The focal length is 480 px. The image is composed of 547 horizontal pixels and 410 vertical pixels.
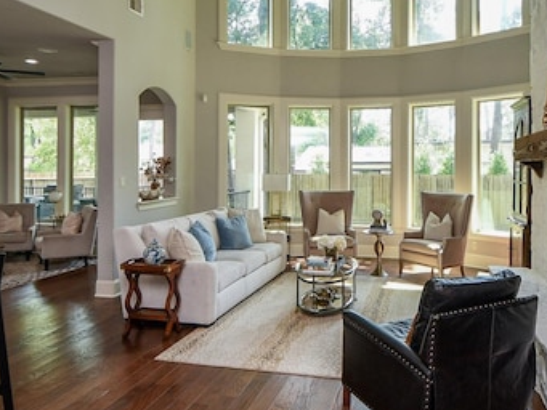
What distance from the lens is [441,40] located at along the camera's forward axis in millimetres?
6865

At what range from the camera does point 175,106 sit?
23.1ft

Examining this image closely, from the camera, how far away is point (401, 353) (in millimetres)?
2374

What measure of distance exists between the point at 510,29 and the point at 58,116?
7591mm

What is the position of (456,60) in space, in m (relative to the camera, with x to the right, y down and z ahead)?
(2.70, -2.14, 6.69)

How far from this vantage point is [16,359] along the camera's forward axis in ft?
13.0

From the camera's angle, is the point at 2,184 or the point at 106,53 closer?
the point at 106,53

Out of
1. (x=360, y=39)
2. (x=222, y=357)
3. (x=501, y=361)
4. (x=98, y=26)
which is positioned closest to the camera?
(x=501, y=361)

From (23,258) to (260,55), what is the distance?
4793 mm

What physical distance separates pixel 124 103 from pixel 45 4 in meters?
1.42

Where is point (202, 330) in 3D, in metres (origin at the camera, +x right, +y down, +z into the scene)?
(-0.59, 1.08, 4.42)

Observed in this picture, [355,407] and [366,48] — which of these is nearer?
[355,407]

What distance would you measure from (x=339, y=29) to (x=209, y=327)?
521 cm

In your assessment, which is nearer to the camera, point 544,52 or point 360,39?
point 544,52

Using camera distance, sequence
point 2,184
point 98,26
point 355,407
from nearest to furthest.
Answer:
point 355,407
point 98,26
point 2,184

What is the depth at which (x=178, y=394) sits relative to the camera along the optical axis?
129 inches

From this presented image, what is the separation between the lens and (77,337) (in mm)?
4429

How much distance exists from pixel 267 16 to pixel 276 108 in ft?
5.00

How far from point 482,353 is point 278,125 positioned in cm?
594

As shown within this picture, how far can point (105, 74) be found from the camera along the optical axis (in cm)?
565

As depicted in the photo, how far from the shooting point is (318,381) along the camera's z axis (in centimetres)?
335

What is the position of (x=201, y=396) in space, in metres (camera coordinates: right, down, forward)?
(-0.43, 1.19, 3.23)

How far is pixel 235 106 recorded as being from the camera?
7.80m
